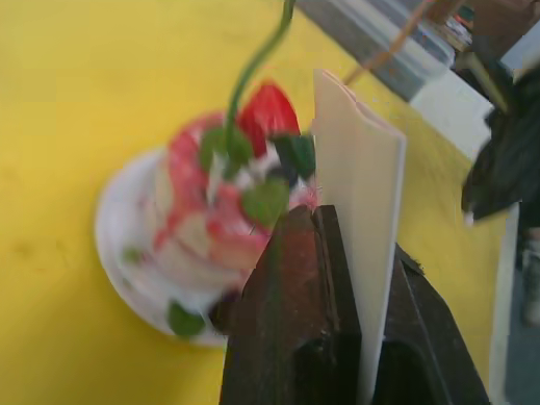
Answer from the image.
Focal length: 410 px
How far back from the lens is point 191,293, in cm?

About 19.7 centimeters.

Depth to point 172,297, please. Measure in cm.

About 19.3 centimeters.

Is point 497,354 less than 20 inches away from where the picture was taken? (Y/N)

Y.

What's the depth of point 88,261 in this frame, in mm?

About 206 millimeters.

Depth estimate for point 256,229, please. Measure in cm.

About 17.8 centimeters.

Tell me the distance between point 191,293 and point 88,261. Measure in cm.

About 5.5 centimeters.

